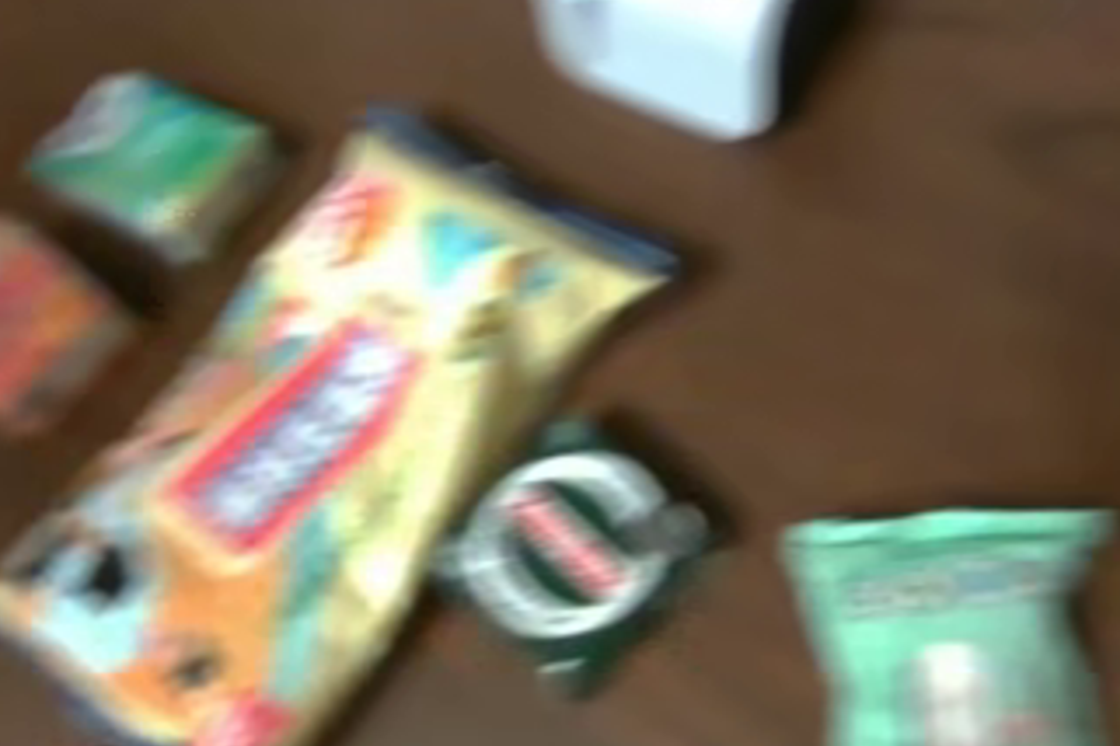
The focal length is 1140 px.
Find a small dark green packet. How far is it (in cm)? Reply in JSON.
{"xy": [573, 549], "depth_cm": 33.4}
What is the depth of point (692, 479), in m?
0.362
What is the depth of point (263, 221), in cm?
42.7
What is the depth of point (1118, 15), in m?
0.405
